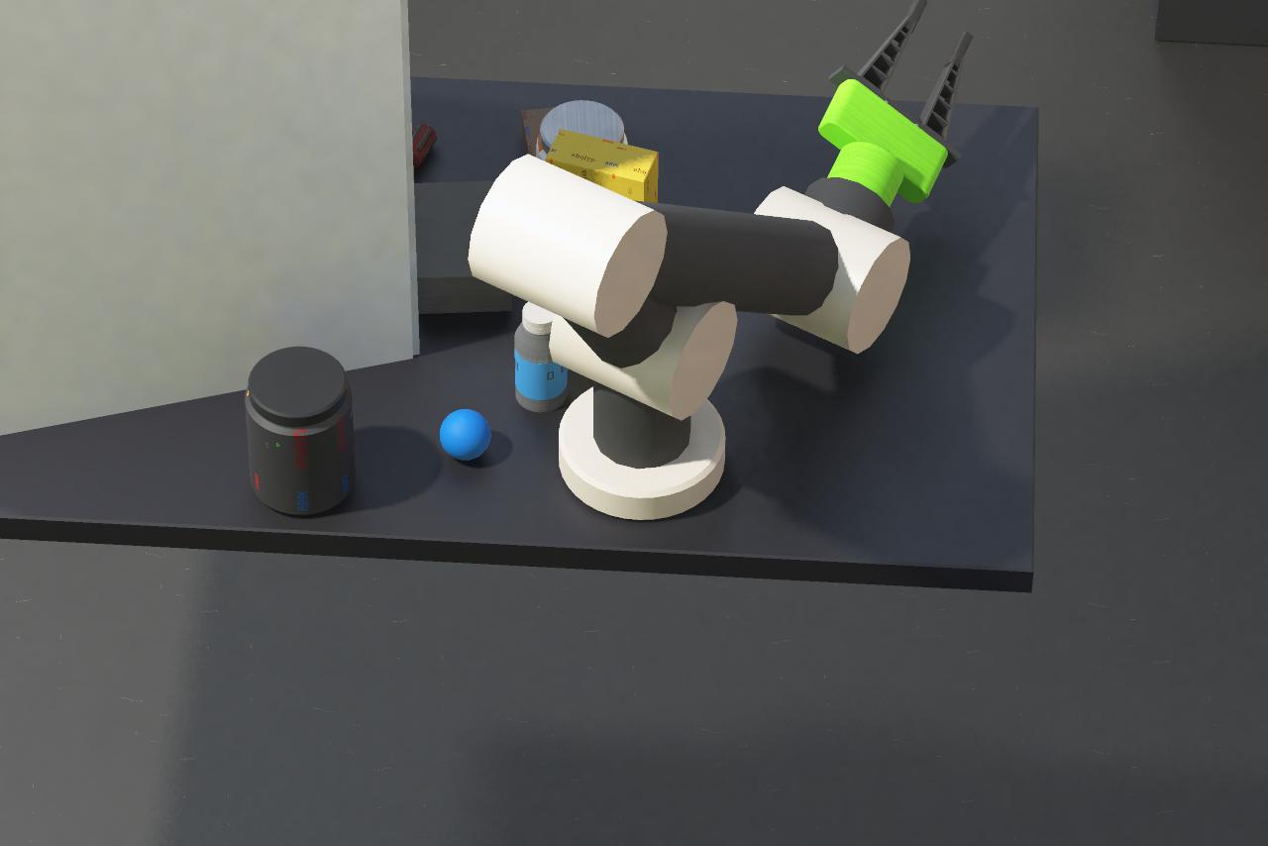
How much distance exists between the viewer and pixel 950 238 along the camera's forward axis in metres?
4.345

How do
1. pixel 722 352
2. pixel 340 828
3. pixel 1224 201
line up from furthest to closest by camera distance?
1. pixel 1224 201
2. pixel 340 828
3. pixel 722 352

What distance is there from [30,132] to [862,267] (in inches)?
27.82

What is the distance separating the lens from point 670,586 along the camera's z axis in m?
5.208

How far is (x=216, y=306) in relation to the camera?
4133mm

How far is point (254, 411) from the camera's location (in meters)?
4.052

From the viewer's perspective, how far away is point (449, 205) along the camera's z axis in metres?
4.303

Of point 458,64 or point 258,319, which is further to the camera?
point 458,64

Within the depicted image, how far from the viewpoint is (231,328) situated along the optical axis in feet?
13.634

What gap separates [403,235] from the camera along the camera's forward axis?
4.130 meters

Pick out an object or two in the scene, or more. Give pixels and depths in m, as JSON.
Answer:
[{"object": "jar", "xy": [300, 431], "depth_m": 4.038}, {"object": "box", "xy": [449, 250], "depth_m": 4.266}]

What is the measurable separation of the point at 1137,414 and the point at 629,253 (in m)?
1.682

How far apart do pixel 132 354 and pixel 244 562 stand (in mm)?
1099

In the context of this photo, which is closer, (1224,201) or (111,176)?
(111,176)

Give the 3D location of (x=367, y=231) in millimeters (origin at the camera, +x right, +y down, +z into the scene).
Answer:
(-222, -159, 4115)

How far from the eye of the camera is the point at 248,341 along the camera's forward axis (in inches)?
164.26

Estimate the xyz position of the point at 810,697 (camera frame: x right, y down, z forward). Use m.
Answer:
(0.182, 0.283, 5.106)

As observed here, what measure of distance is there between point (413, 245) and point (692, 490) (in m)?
0.313
